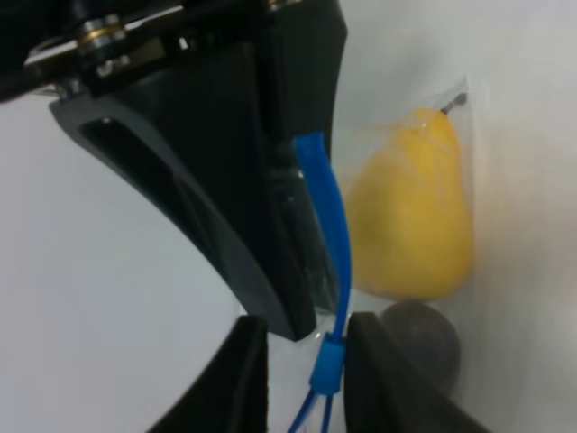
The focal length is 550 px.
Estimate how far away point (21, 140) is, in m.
0.314
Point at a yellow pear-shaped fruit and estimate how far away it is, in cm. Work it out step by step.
Position in the image: (407, 209)
Edges: (399, 126), (418, 298)
Apparent span = √((418 − 399)² + (298 − 126)²) = 173 px
Physical span ≈ 7.7 cm
Depth = focal length × physical span ÷ apparent span = 550 × 7.7 ÷ 173 = 24.5 cm
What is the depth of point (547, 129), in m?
0.246
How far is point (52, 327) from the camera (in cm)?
32.7
